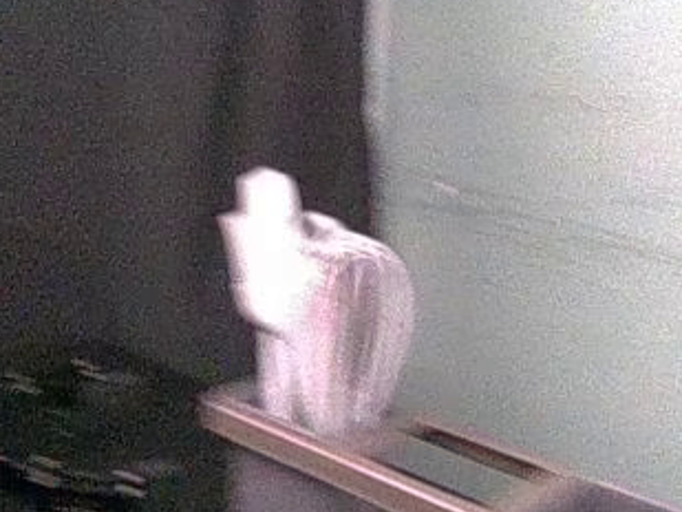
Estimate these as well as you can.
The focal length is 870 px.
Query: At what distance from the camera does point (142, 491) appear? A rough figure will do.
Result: approximately 46 centimetres
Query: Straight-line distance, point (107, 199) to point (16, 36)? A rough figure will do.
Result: approximately 18 centimetres
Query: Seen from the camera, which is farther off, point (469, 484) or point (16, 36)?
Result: point (16, 36)
